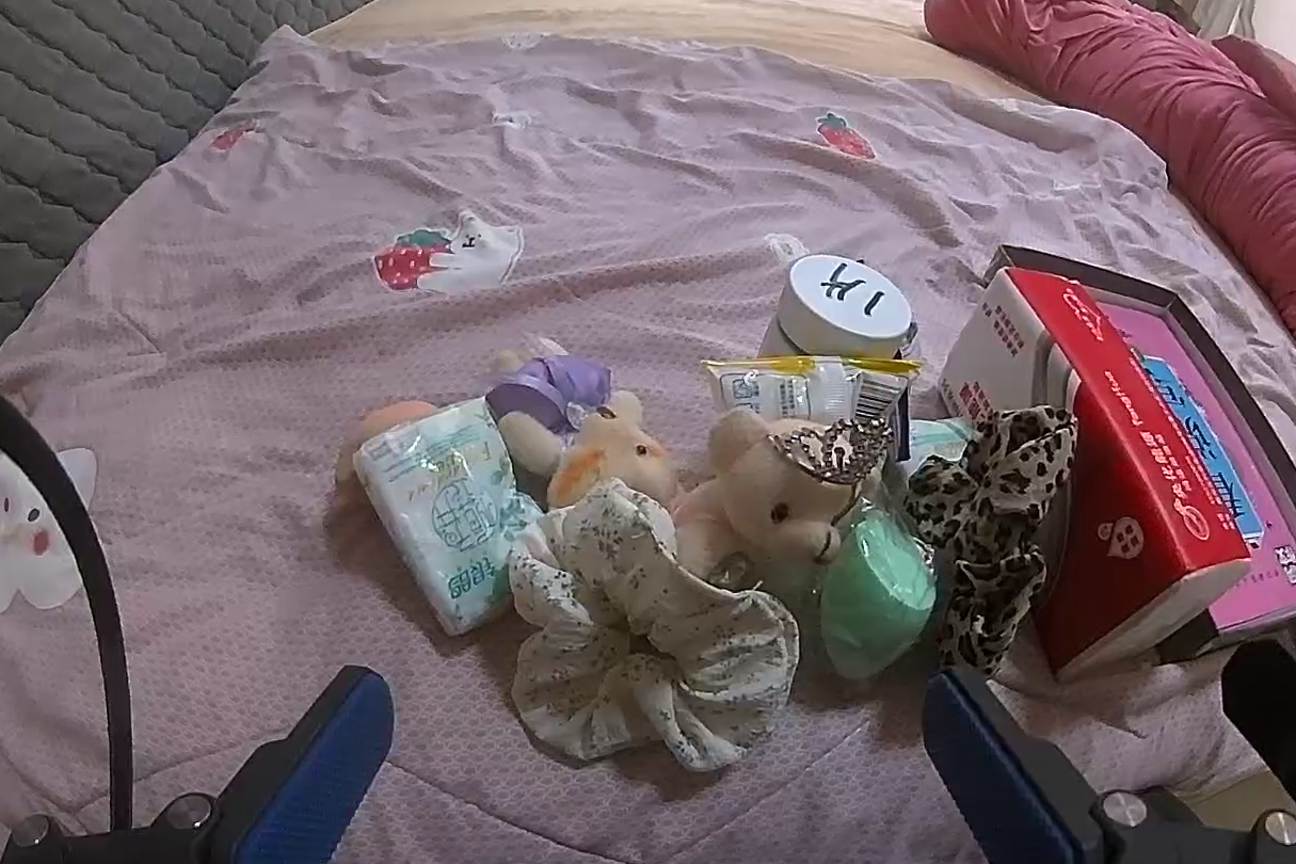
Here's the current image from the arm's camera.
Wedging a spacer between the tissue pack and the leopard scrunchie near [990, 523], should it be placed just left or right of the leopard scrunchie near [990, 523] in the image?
left
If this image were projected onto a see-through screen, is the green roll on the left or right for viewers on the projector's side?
right
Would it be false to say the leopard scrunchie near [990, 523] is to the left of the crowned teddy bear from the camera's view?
yes
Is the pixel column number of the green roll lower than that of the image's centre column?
no
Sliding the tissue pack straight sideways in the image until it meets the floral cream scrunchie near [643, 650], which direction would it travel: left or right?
right
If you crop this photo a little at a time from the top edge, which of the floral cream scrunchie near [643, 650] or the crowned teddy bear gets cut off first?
the crowned teddy bear
